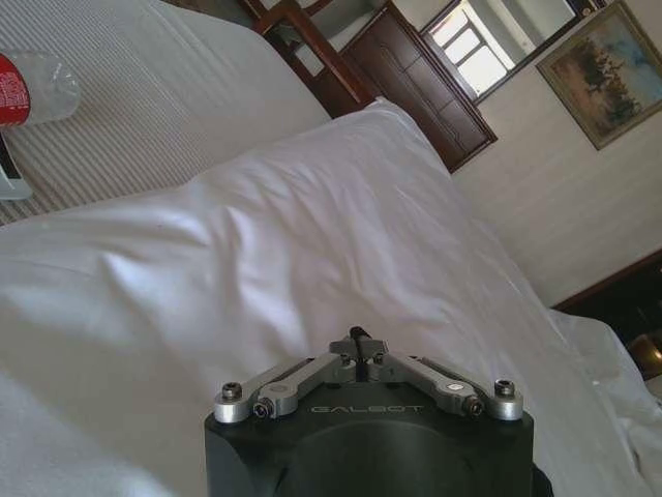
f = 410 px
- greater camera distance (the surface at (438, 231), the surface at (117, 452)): The surface at (438, 231).
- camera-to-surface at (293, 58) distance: 3.15 m.
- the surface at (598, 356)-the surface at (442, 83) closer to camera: The surface at (598, 356).
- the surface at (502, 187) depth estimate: 3.29 m.
